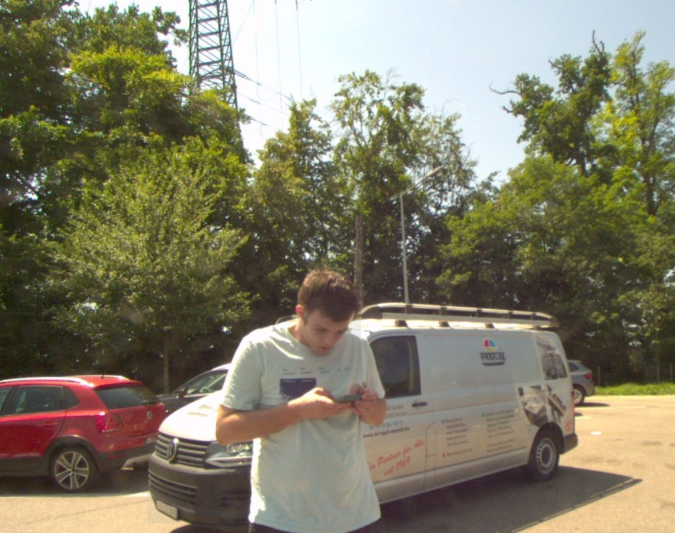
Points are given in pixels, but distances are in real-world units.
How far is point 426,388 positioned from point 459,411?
0.48m

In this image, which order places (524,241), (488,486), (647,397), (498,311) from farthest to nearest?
(524,241), (498,311), (647,397), (488,486)

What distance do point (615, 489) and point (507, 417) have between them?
6.34 ft

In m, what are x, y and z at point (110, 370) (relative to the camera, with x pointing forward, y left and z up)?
(22.25, 8.57, -4.15)

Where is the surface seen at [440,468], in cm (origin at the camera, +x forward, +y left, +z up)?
(498, -102, -193)

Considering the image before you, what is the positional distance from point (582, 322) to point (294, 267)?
13932mm

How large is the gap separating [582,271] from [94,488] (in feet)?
79.2

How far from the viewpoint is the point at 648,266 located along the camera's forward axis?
27.6 m

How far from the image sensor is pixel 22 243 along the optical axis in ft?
74.4

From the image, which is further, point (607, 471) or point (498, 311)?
point (498, 311)

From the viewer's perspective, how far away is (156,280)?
16873 mm

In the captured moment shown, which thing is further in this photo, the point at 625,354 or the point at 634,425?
the point at 625,354

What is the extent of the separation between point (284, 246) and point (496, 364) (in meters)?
20.2

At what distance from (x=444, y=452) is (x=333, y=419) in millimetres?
3592

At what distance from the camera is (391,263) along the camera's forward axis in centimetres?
3232

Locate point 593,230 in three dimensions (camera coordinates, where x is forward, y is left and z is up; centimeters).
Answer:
(3160, -1536, 216)

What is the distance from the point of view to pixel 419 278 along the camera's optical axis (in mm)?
28868

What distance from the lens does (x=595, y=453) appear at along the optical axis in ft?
27.6

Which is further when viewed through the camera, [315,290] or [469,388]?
[315,290]

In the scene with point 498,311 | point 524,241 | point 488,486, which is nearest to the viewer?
point 488,486

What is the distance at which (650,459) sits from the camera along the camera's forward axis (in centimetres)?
775

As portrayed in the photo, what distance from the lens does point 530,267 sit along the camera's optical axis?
82.2 ft

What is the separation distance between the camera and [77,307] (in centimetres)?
1926
